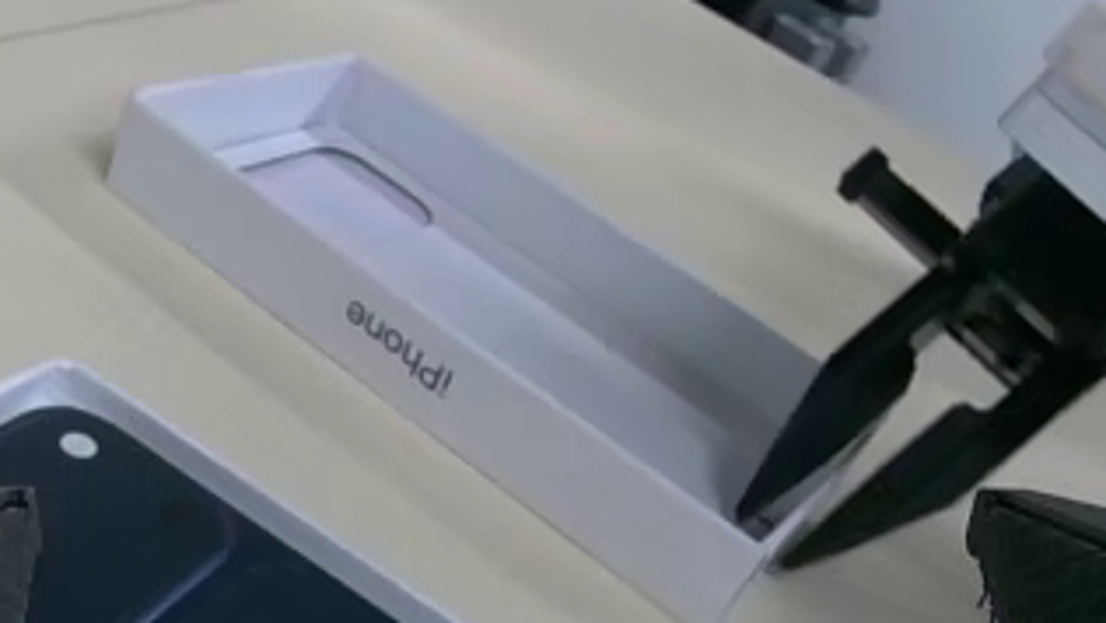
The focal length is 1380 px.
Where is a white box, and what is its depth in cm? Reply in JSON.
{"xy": [617, 393], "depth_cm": 34.0}
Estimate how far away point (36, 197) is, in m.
0.308
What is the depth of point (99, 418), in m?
0.229
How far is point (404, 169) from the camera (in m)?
0.382
